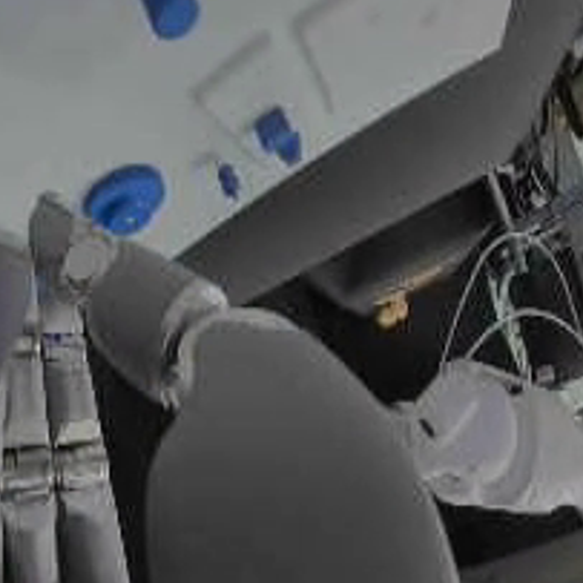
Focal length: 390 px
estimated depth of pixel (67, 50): 143 millimeters
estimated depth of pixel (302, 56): 238 millimeters
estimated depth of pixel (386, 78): 304 millimeters
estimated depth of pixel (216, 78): 218 millimeters
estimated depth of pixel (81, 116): 182 millimeters
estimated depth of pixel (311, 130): 326 millimeters
